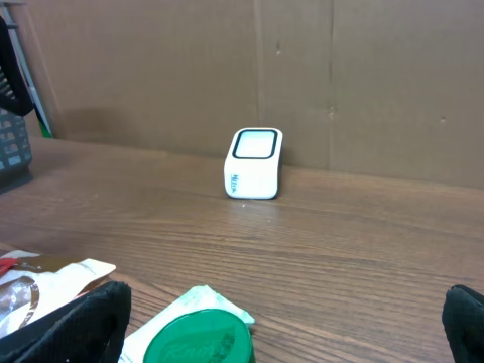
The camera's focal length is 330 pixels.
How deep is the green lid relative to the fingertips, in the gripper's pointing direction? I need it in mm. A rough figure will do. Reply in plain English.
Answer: About 76 millimeters along the axis.
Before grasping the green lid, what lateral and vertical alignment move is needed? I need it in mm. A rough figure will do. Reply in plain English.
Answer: Shift it 54 millimeters left and 107 millimeters down.
